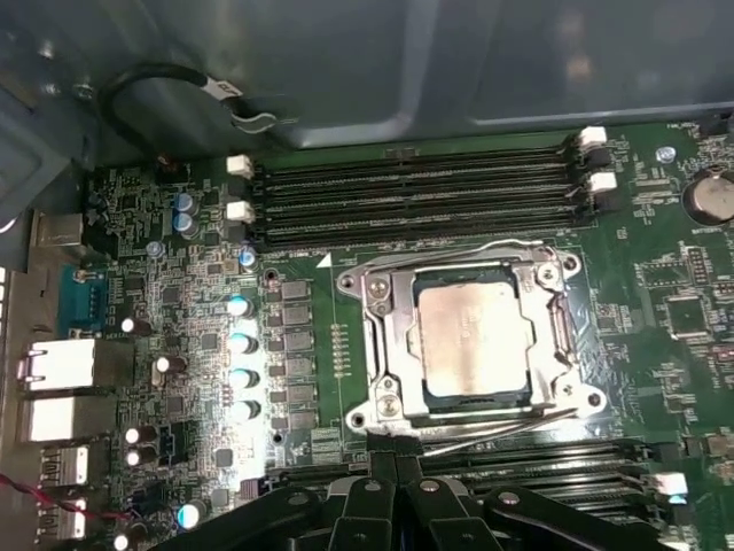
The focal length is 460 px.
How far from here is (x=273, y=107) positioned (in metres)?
0.183

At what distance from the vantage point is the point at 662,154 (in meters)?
0.202

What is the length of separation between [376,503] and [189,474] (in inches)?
4.33

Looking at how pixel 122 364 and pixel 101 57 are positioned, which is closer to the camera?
pixel 101 57

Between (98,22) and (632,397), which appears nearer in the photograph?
(98,22)

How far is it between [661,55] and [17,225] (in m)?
0.244

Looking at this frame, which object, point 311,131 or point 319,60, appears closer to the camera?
point 319,60

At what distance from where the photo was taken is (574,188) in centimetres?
19.4

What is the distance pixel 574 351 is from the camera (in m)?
0.182

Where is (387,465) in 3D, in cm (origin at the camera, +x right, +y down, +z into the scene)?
(0.6, 5.2, 13.0)

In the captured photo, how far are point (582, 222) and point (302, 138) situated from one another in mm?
127

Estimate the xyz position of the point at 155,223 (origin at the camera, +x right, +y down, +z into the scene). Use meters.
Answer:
(-0.093, -0.026, 0.201)

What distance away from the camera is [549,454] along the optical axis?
0.176m

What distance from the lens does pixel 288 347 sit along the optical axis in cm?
18.2

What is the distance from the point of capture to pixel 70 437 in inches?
6.12

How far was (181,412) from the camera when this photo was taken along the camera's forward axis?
0.184m

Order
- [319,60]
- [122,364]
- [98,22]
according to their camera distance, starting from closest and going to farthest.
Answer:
1. [98,22]
2. [319,60]
3. [122,364]

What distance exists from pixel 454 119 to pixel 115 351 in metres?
0.167

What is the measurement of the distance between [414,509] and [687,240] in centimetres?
17.4

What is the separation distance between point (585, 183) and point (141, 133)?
0.182 meters

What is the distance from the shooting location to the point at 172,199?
0.669 ft

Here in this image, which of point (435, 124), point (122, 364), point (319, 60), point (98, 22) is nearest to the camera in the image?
point (98, 22)

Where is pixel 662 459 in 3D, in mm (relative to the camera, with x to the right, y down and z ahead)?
(105, 63, 159)
